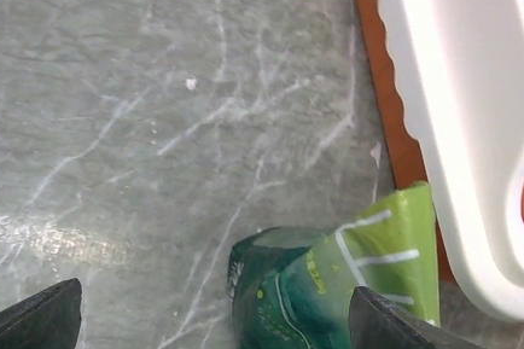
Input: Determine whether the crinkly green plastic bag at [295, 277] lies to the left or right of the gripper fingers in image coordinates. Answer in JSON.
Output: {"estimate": "right"}
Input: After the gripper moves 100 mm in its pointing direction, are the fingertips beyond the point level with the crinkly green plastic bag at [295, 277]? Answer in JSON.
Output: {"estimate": true}
